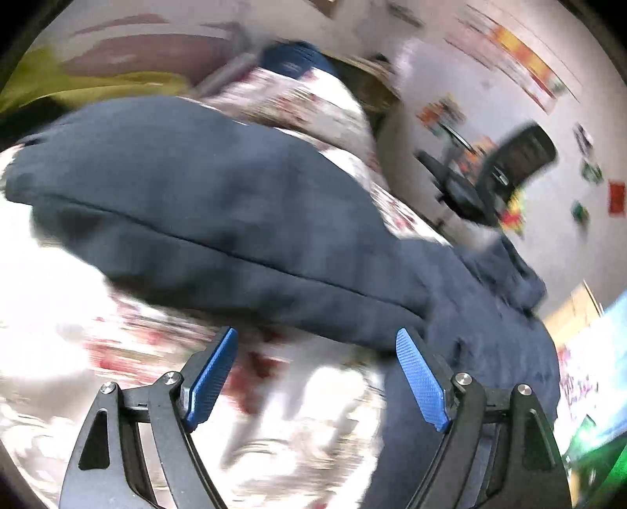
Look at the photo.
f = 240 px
From where the picture was taken, the surface at <323, 81> is about 47.6 cm away.
Measured from the camera, the surface at <338, 146> is 45.2 cm away.
The distance of the surface at <393, 173> from the surface at <323, 81> is about 141.5 cm.
The surface at <508, 224> is at a depth of 147.6 cm.
Between the surface at <393, 173> and the surface at <267, 434>, the one that lies farther from the camera is the surface at <393, 173>.
The distance between the lens and the surface at <180, 106> is 12.0 cm.
The surface at <319, 99> appears at a camera distance of 38.9 cm.
